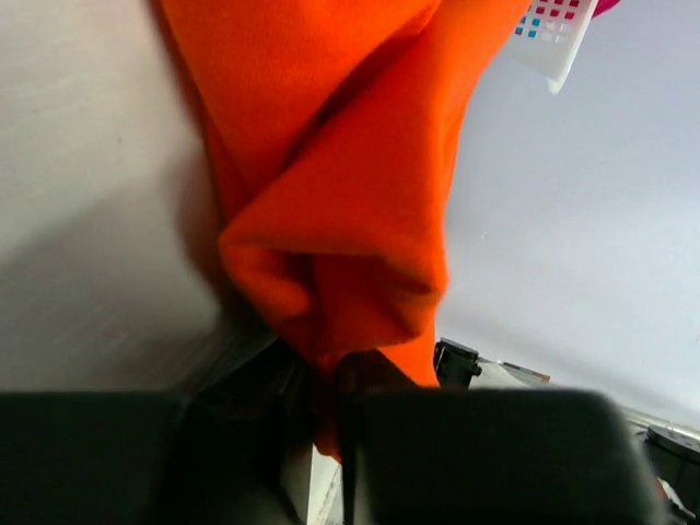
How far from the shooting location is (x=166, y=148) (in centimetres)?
6.4

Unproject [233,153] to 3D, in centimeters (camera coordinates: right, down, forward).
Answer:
(-2.0, -2.1, 7.7)

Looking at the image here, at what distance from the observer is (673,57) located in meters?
0.602

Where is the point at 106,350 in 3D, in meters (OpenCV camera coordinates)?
(-0.035, 0.012, 0.063)

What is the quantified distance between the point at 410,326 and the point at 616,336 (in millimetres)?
912

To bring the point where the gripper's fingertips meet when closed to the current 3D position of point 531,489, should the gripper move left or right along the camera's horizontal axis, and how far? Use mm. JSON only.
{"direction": "right", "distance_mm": 18}

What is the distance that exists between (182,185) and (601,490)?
0.067 metres

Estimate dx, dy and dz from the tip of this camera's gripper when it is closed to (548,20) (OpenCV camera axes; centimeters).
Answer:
(19.4, -24.8, 24.2)

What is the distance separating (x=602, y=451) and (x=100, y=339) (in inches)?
2.43

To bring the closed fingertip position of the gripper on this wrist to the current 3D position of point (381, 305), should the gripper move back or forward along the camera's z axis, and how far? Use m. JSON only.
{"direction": "back", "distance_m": 0.061}

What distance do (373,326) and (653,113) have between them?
767 mm

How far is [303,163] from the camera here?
0.080m

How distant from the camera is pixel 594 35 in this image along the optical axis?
2.024 ft

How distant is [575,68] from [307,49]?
731mm

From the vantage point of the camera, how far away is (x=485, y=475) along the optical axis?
0.030 m

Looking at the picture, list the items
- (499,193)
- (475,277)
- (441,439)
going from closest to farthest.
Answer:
(441,439), (499,193), (475,277)

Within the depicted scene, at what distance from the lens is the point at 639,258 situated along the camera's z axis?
0.757m

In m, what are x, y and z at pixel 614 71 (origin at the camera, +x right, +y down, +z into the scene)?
(0.403, -0.296, 0.632)

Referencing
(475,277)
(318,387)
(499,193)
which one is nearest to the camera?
(318,387)

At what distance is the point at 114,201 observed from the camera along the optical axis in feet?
0.185

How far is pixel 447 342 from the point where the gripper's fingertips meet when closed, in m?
0.511

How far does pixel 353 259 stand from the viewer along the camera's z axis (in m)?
0.088

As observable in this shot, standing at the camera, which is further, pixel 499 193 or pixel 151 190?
pixel 499 193

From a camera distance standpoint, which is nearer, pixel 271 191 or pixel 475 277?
pixel 271 191

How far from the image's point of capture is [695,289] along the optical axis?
2.422ft
